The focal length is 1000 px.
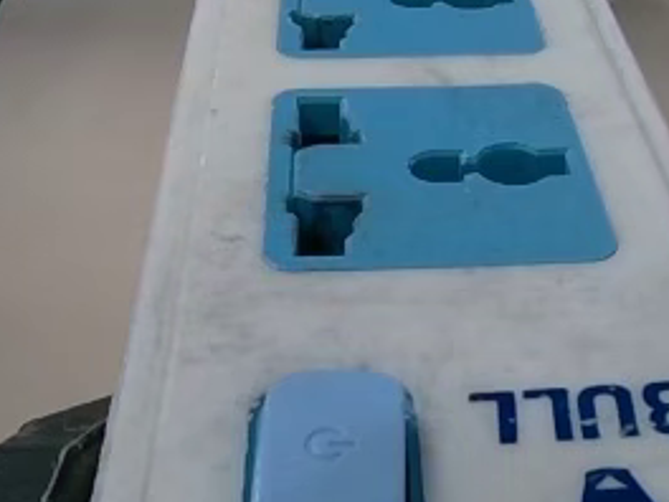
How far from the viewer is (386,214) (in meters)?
0.090

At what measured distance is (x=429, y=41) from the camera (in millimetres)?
116

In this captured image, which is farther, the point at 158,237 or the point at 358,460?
the point at 158,237

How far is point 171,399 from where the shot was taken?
0.240 feet

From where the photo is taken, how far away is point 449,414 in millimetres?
71

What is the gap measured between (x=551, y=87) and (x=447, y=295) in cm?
3.8

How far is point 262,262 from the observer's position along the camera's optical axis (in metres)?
0.085

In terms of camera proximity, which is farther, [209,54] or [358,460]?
[209,54]

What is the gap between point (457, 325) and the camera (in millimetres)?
78

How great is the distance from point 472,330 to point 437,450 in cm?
1.2

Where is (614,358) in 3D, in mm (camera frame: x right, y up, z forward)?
(21, -8, 74)

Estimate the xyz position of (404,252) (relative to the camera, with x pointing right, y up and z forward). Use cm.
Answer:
(0.6, 0.0, 8.5)

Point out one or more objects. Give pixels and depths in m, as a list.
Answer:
- power strip [426, 488]: 0.067 m

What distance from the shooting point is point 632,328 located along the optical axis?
7.7 centimetres

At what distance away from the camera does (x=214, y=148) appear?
10.2 centimetres

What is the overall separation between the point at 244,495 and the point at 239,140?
4.5cm

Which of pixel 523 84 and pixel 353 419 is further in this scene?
pixel 523 84
